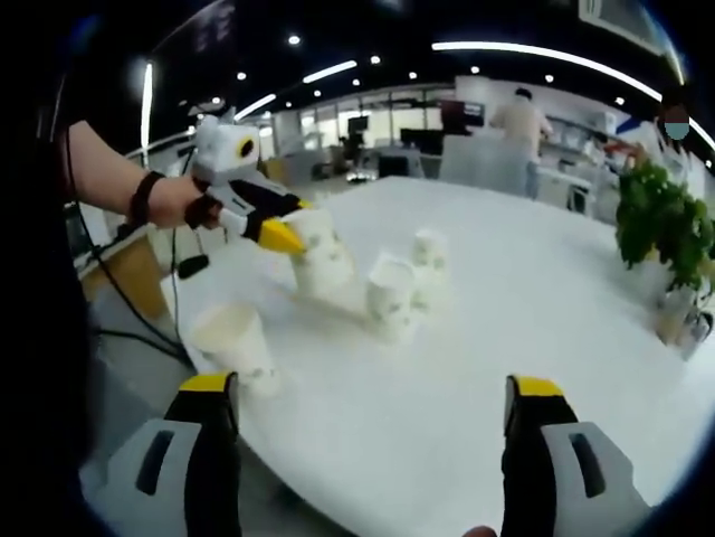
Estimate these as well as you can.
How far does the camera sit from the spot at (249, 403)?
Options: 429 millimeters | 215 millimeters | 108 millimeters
215 millimeters
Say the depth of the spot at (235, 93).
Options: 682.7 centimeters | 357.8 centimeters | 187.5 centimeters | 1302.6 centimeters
357.8 centimeters
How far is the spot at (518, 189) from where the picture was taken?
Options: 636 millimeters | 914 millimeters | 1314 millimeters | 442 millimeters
914 millimeters
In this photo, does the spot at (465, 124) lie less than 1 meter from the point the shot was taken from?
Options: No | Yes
No
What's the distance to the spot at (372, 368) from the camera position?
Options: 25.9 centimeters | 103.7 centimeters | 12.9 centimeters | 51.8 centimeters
25.9 centimeters
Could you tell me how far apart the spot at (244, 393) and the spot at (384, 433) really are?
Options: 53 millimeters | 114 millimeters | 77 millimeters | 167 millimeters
167 millimeters
